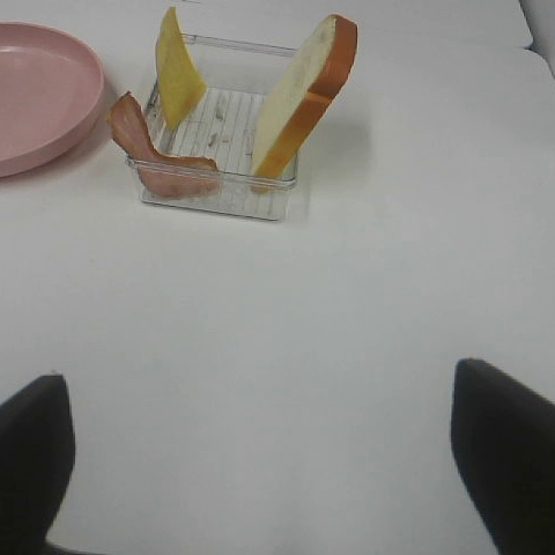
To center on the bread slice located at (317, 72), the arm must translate right.
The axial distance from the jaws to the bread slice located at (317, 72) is 34 cm.
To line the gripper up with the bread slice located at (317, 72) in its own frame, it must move 5 cm up.
